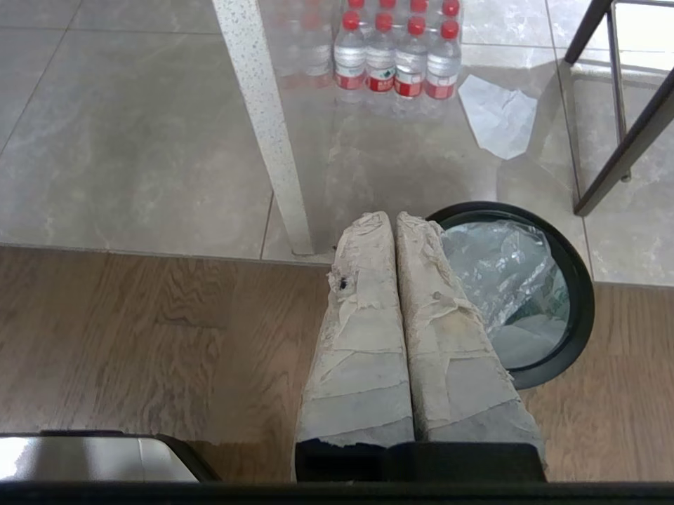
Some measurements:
Of the pair point (148,72) and point (366,36), the one farther out is point (148,72).
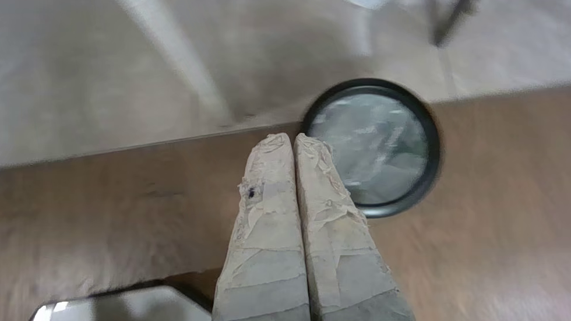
Of the pair point (169,234) and the bag at (370,143), the one farther out is point (169,234).
